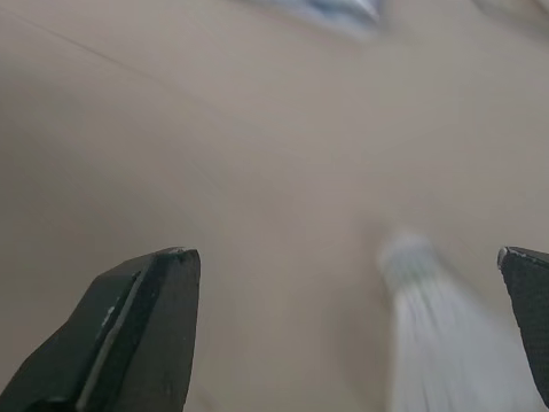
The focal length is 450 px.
Prompt: How far is the spot at (x=157, y=292) from me, looking through this camera?
(A) 4 cm (B) 7 cm
Response: B

Prompt: From the camera, how far is the spot at (x=159, y=256)?
(A) 8 cm (B) 4 cm
Response: A

Prompt: Could you estimate how far the spot at (x=516, y=284) is from the camera?
(A) 4 cm (B) 2 cm (C) 9 cm
Response: C

Prompt: Does the spot at (x=193, y=293) sit beyond the 6 cm mark from the camera?
(A) No (B) Yes
Response: B

Prompt: From the spot at (x=532, y=358), how far is the spot at (x=193, y=293)?
(A) 15 cm (B) 7 cm
Response: B

Prompt: Let me know whether the spot at (x=517, y=281) is farther from the camera than 4 cm.
(A) Yes (B) No
Response: A

